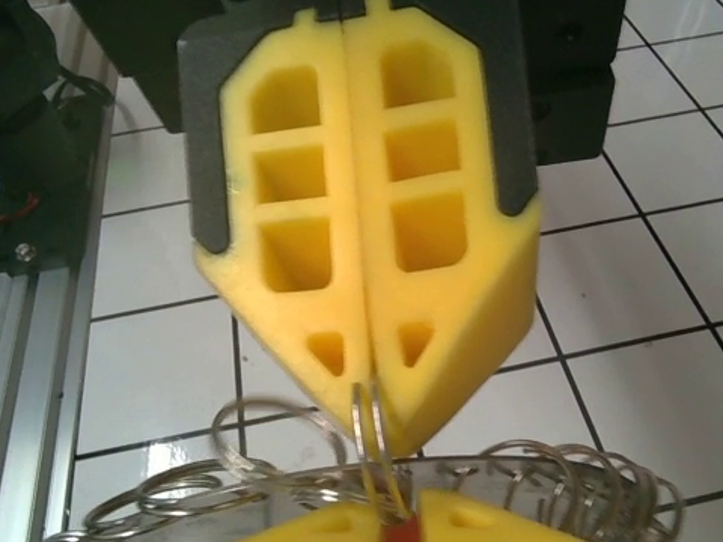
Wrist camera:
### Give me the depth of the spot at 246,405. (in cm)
Looks like 36 centimeters.

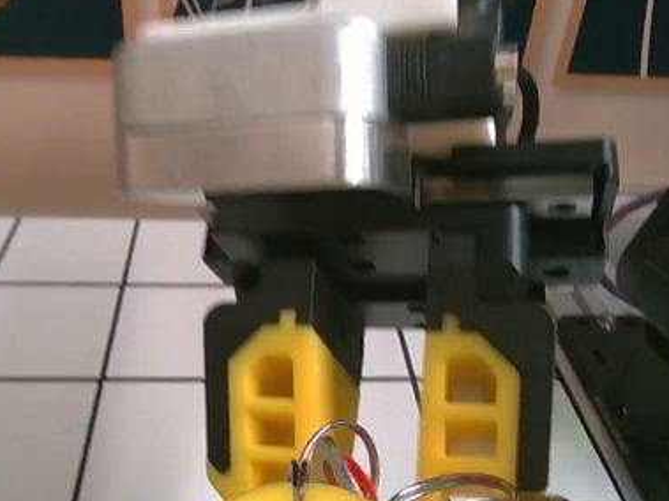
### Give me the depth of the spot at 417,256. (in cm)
Looks like 16 centimeters.

